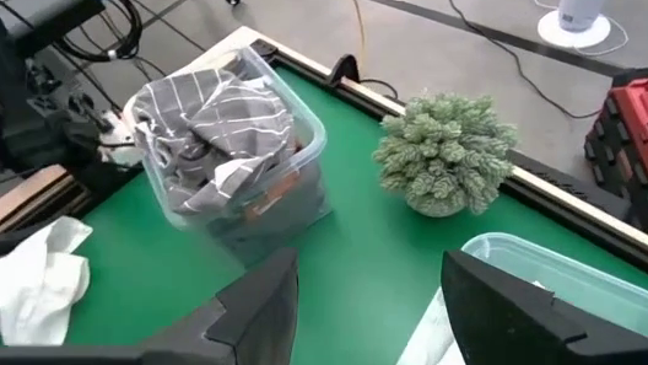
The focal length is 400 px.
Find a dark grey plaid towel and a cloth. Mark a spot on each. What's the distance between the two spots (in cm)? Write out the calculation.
Dark grey plaid towel: pixel (215, 121), depth: about 42.8 cm
Cloth: pixel (11, 295), depth: about 48.9 cm
Offset in the image plane: about 34.1 cm
Depth offset = 48.9 - 42.8 = 6.1 cm
Straight-line distance = sqrt(offset in the image plane^2 + depth offset^2) = sqrt(34.1^2 + 6.1^2) = 34.6 cm
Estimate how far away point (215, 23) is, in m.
2.528
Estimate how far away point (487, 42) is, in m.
1.915
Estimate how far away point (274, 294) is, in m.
0.076
